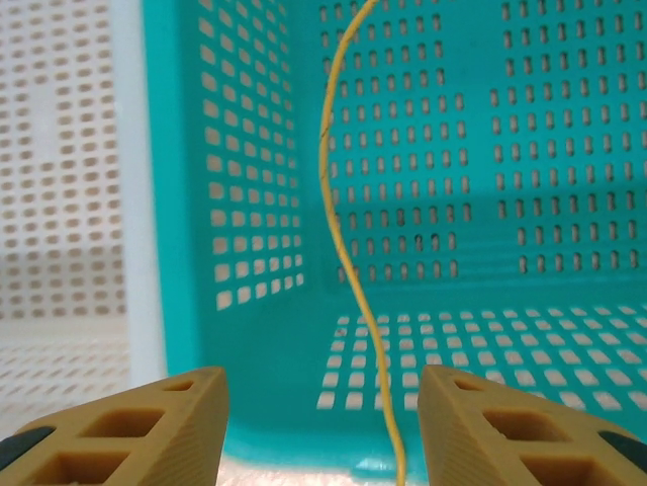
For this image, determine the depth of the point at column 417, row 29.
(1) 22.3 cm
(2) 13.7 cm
1
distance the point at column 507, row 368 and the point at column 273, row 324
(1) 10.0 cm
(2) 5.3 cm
1
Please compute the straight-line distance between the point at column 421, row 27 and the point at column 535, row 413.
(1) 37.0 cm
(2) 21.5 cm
2
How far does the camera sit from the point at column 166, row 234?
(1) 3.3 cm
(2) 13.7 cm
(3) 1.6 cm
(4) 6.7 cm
2
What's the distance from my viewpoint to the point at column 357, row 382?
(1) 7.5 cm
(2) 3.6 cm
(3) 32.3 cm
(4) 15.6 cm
4
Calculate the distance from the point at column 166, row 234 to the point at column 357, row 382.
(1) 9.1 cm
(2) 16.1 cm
1
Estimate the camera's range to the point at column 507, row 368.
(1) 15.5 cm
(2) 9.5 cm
1
